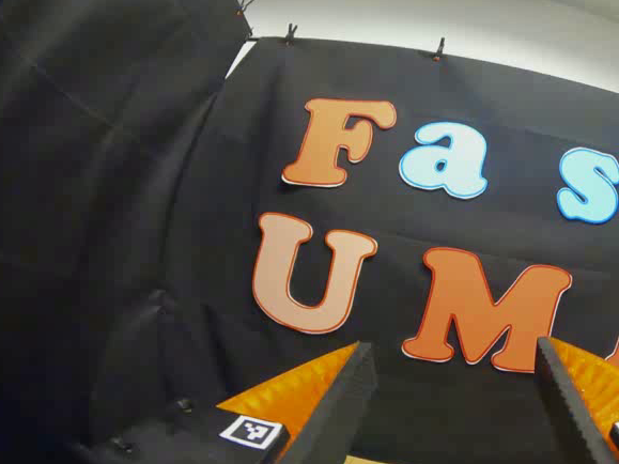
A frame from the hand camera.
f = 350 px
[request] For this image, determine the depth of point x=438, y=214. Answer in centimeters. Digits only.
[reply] 73.3
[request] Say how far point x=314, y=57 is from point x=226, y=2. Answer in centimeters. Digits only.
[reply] 41.2
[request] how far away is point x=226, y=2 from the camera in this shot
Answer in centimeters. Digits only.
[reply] 90.2
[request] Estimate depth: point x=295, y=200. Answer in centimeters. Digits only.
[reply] 85.7
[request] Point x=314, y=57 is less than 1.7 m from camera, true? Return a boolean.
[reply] true
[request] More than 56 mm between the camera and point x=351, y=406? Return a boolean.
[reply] true
